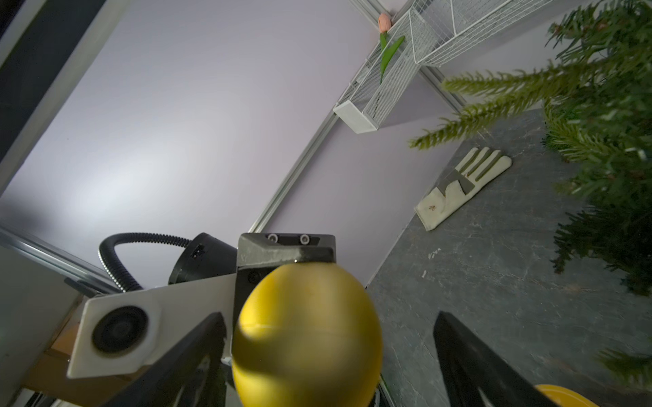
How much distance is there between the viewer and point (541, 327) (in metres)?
0.338

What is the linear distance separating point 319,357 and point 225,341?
0.064 meters

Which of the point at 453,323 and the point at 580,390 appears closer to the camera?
the point at 453,323

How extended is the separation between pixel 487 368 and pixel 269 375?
66 mm

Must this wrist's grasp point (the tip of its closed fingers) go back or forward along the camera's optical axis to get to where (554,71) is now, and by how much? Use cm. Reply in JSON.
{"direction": "forward", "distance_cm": 2.8}

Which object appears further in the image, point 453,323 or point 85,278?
point 85,278

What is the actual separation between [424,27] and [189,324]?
699mm

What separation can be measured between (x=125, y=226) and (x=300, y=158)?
1.687ft

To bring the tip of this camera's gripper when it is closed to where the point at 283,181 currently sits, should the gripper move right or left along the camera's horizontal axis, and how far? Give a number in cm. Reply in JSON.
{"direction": "left", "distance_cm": 13.3}

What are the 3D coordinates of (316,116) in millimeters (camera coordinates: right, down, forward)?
(-33, -227, 682)

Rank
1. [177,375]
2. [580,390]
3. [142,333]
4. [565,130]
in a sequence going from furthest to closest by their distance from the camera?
[580,390] → [565,130] → [142,333] → [177,375]

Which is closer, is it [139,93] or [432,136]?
[432,136]

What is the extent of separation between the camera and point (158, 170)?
630 mm

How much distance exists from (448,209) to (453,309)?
244mm

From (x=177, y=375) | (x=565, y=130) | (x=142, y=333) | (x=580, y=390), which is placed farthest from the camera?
(x=580, y=390)

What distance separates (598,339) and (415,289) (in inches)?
12.24

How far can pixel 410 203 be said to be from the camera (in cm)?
75.6

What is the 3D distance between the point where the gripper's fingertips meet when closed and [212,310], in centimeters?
7.5

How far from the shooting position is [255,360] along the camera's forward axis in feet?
0.256

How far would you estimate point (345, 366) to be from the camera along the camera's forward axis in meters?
0.079

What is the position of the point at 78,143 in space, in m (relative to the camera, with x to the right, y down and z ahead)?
(-0.649, -0.131, 0.594)

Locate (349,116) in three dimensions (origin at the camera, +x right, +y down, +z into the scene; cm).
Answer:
(6.0, -20.7, 62.6)

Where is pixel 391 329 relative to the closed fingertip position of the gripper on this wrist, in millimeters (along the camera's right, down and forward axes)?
(157, 254, 469)

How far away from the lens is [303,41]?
658mm

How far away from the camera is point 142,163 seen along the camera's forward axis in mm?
622

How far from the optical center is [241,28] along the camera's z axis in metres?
0.631

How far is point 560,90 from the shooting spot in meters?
0.136
